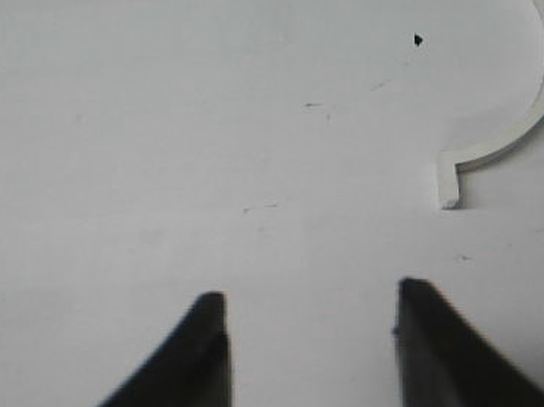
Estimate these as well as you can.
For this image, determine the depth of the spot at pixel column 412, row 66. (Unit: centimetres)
roughly 32.5 cm
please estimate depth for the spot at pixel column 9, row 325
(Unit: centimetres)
roughly 32.5 cm
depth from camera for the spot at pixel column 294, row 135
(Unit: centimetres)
roughly 32.5 cm
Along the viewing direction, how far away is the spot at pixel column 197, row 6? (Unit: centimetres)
roughly 34.3 cm
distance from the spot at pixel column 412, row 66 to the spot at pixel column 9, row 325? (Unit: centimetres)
roughly 21.0 cm
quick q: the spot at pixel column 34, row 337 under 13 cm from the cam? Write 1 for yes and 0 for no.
0
